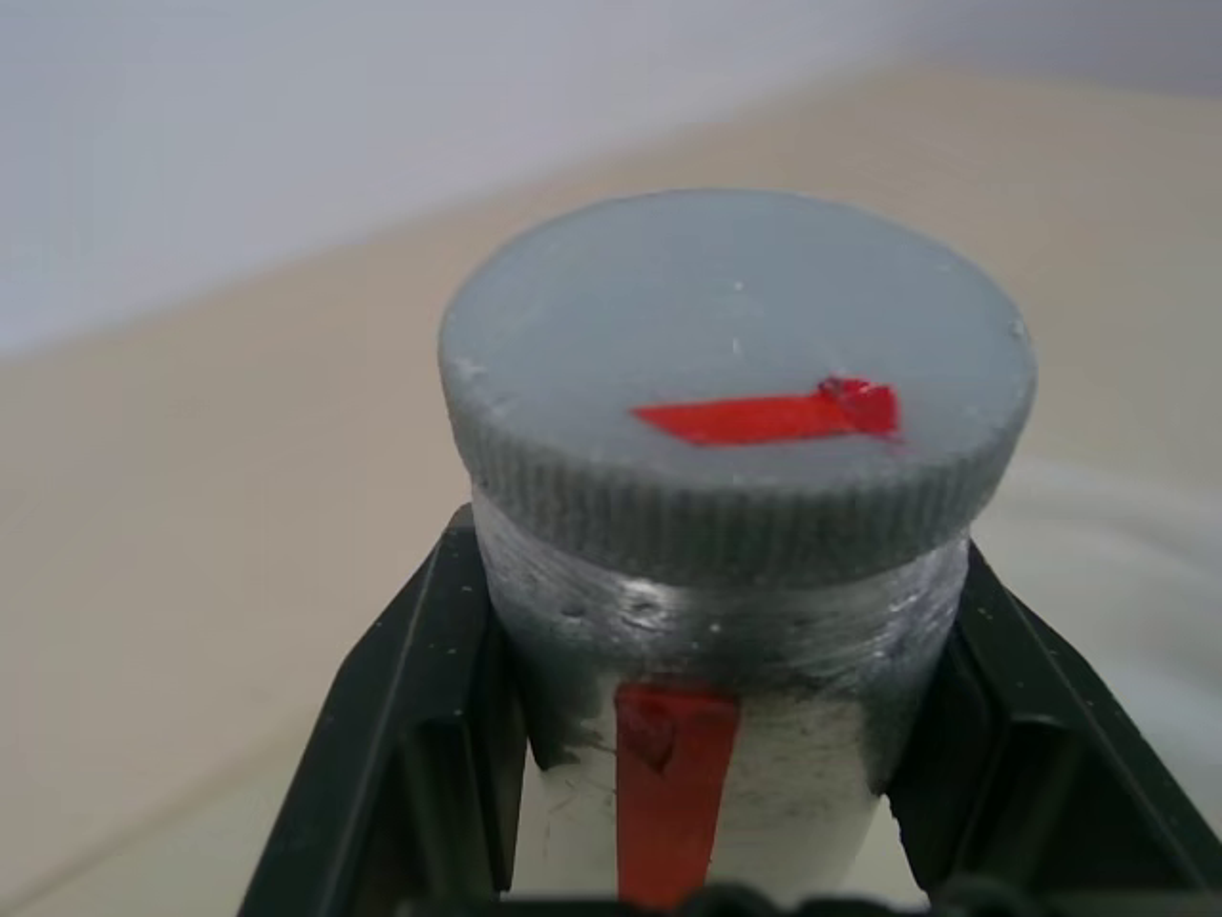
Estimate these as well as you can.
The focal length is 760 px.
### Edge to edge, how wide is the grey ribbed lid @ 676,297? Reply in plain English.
About 45 millimetres.

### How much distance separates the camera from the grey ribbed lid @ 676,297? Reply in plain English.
Somewhere near 62 millimetres.

